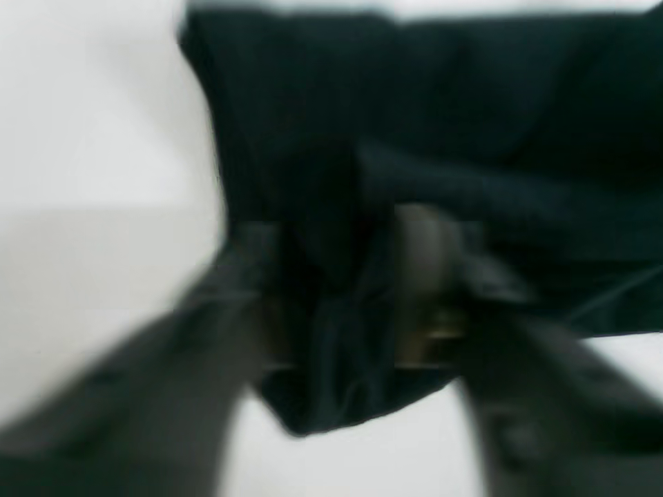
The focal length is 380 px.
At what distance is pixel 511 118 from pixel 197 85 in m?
0.12

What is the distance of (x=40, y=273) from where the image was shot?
0.574ft

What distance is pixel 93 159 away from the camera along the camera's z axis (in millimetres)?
166

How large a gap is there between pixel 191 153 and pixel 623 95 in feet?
0.55

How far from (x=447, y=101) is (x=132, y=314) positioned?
16.0cm

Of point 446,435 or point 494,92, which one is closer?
point 494,92

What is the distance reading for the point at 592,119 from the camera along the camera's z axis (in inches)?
5.05

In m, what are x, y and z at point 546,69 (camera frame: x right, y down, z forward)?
(0.075, -0.063, 0.126)

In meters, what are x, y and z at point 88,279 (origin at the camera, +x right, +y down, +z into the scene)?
(-0.108, 0.014, 0.174)

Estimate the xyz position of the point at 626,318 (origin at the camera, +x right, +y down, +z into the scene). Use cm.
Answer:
(12.0, 2.9, 14.3)

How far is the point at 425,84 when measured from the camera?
127mm

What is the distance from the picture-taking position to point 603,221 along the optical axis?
0.13 metres

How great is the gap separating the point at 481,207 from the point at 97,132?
0.16 m

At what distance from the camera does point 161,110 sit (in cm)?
16.1

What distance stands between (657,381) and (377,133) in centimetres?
18.7

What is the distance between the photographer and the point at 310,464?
18.3 cm

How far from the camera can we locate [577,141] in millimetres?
131

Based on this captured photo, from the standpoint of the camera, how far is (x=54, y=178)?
0.17 m

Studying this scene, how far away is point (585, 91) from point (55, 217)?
0.715ft

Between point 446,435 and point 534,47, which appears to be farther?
point 446,435
